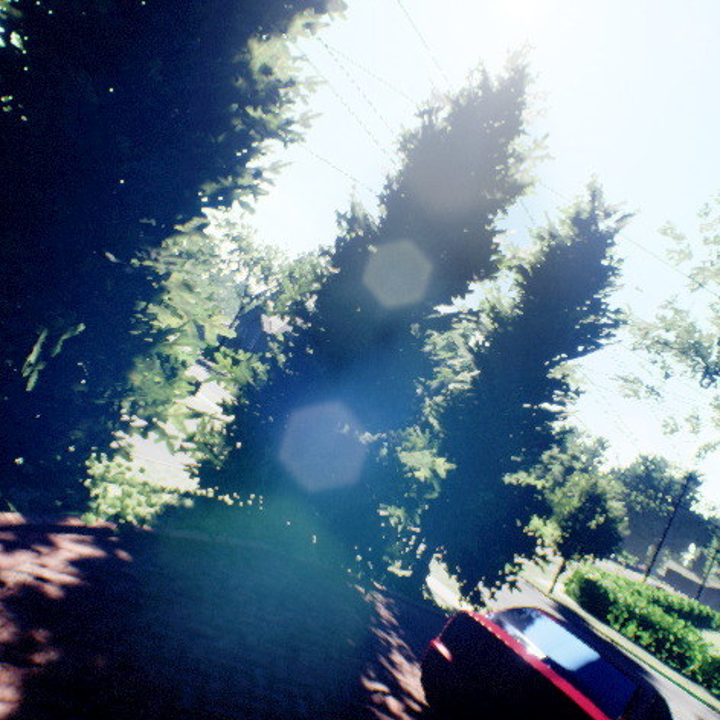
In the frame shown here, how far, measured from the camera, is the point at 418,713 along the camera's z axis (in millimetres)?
5157

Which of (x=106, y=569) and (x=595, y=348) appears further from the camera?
(x=595, y=348)

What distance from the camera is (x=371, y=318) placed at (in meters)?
8.52

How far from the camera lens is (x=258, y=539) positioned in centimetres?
758

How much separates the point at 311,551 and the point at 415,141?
305 inches

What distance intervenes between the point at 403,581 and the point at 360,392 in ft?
18.9

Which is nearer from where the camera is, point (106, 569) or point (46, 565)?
point (46, 565)

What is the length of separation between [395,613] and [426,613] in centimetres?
234

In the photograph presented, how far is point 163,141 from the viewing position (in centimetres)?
542

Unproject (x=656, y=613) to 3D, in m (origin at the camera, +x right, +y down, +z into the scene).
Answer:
(14.29, 12.17, 23.53)

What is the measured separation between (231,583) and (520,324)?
940 cm

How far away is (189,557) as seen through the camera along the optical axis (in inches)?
219

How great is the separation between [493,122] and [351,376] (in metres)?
6.22

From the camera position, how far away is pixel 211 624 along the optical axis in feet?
14.6

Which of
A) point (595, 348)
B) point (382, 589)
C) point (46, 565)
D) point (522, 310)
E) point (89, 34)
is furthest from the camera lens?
point (595, 348)

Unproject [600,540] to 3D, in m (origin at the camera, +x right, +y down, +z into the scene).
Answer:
(11.56, 8.65, 23.45)

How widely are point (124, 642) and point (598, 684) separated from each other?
13.9 ft

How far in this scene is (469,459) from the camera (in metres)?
12.7

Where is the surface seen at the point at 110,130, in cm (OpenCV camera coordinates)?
(-237, -220, 464)

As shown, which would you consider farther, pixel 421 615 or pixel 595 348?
pixel 595 348

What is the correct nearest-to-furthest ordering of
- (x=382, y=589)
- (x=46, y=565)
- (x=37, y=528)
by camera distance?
(x=46, y=565) → (x=37, y=528) → (x=382, y=589)

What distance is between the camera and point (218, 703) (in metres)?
3.45

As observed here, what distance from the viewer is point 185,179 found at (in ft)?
17.8
